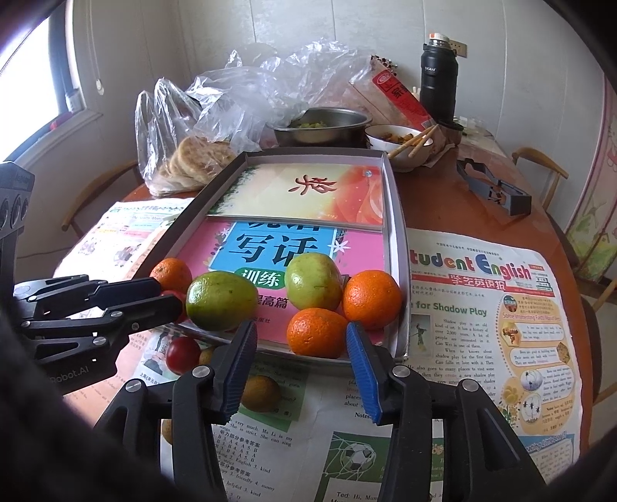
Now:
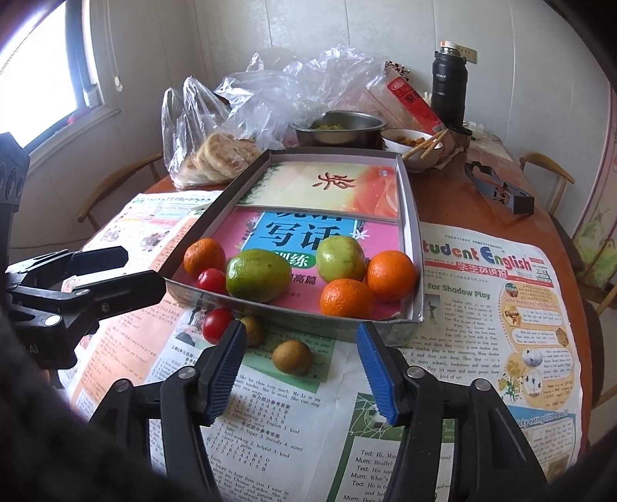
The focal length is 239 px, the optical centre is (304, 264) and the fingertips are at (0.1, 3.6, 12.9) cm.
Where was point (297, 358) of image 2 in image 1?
[264, 395]
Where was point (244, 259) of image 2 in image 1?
[204, 284]
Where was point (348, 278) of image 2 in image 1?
[319, 308]
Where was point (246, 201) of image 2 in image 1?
[217, 210]
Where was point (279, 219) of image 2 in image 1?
[251, 230]
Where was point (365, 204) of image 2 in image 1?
[346, 210]
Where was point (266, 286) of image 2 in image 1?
[227, 315]
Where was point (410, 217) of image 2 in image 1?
[397, 224]
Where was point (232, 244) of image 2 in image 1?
[200, 260]
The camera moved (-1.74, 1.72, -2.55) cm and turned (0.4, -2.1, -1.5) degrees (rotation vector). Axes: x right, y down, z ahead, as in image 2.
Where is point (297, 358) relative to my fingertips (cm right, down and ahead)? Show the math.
In image 1: (264, 395)
Lens distortion: too large to triangulate
Depth ≈ 15.0 cm
Right of the camera ≈ -0.4 cm
Down from the camera ≈ 6.3 cm
Offset = (right, down, depth) − fingertips = (-0.4, 6.3, 15.0) − (0.1, 3.6, 12.9) = (-0.5, 2.7, 2.1) cm
Is that point where the fingertips would close? no
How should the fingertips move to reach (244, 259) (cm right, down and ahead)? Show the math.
In image 1: (204, 284)
Lens distortion: too large to triangulate
Depth ≈ 18.1 cm
Right of the camera = (x − centre x) × depth ÷ focal length = (244 − 304) × 18.1 ÷ 239 = -4.5 cm
Down from the camera = (y − centre y) × depth ÷ focal length = (259 − 264) × 18.1 ÷ 239 = -0.4 cm
Offset = (right, down, depth) − fingertips = (-4.5, -0.4, 18.1) − (0.1, 3.6, 12.9) = (-4.6, -4.0, 5.2) cm
Is that point where the fingertips would close? no
